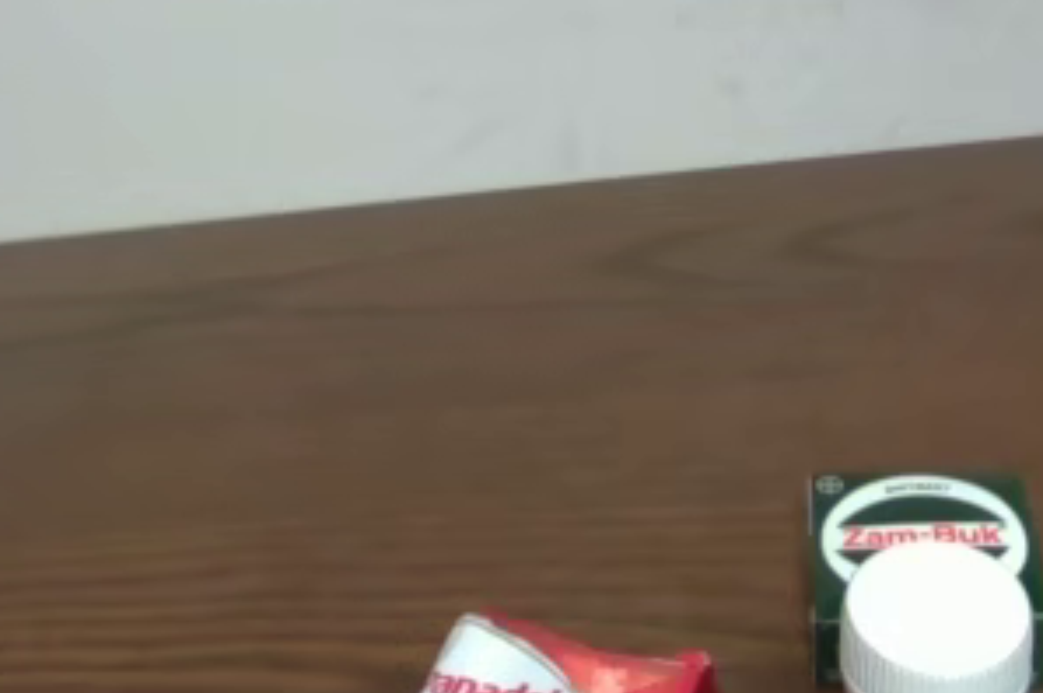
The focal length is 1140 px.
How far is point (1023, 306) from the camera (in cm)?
46.3
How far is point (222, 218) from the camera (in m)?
0.635
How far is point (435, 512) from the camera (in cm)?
39.7
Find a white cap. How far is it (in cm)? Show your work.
Location: (936, 638)
Edge pixels: (841, 647), (1030, 647)
Apparent size = 1030 − 841 = 189 px
True size ≈ 2.9 cm
Distance = focal length × true size / apparent size = 1140 × 2.9 / 189 = 17.5 cm
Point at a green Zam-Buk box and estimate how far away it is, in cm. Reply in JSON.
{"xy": [873, 512], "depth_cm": 32.8}
